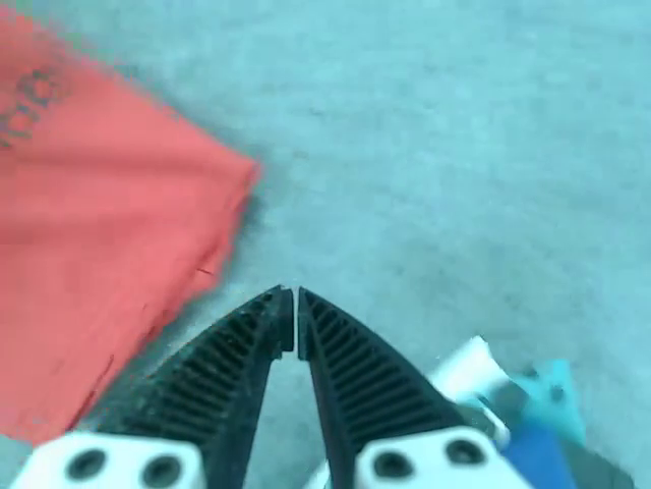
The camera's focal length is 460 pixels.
> Estimate how far from the lens the surface at column 37, row 141 is.
About 7.5 in
> Give an estimate of the distance between the surface at column 134, row 269 and the red shirt at column 93, row 214.
About 1.1 in
> Which is nearer to us in this shot, the red shirt at column 93, row 214 or the surface at column 168, row 454?
The surface at column 168, row 454
> Depth of the surface at column 312, row 132 from the viewer?
About 8.7 in
> I want to know how far the surface at column 271, row 223 is from the camera.
About 8.7 in
> Tell me if the surface at column 134, row 269 is beyond 11 in from the camera. Yes or no?
No
> From this vantage point, how far off is the surface at column 130, row 125?
About 7.8 in
> Determine the distance from the surface at column 168, row 454 to the surface at column 271, row 223.
About 6.1 in
